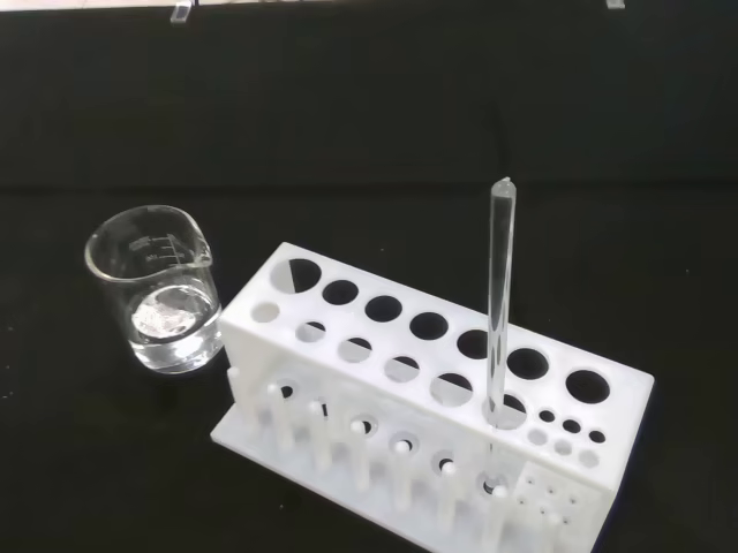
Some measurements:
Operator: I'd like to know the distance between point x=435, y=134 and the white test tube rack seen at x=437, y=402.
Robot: 0.358 meters
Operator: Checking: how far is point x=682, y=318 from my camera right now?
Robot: 0.495 meters
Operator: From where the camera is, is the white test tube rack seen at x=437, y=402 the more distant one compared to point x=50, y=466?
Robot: Nope
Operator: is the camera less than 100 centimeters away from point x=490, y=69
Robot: Yep
